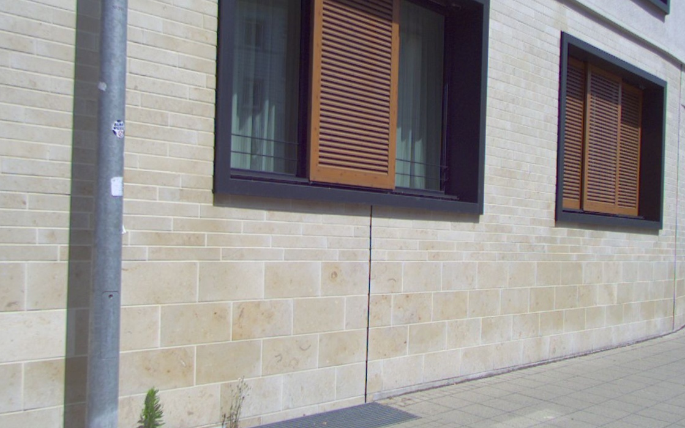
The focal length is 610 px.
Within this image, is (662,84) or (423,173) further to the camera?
(662,84)

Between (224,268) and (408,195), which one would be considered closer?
(224,268)

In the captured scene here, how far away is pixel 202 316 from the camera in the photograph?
13.1ft

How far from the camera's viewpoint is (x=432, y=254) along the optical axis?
5.57m

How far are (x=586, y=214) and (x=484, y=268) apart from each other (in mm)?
2019

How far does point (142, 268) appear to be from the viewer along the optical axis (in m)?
3.74

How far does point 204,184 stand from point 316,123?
122 cm

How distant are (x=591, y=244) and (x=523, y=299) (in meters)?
1.63

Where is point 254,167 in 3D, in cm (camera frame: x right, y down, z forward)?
(-74, -38, 508)

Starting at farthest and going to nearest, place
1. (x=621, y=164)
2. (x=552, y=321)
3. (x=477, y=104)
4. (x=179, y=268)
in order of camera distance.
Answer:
(x=621, y=164), (x=552, y=321), (x=477, y=104), (x=179, y=268)

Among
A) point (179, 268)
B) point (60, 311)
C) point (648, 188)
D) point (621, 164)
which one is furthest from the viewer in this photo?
point (648, 188)

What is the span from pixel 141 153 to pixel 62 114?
502mm

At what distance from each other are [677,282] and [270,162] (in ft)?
23.9

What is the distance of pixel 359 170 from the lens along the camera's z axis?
521 centimetres

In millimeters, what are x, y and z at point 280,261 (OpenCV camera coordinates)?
(-464, 343, 4437)

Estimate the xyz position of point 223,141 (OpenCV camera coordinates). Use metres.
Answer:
(-0.80, -0.46, 4.04)

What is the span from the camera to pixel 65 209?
3.43 meters

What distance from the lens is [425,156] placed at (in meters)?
6.45

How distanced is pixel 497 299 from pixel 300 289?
8.31 feet

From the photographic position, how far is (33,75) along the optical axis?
3.33 metres

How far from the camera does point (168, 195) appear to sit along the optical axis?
12.6 ft

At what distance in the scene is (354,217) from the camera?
4.94 metres
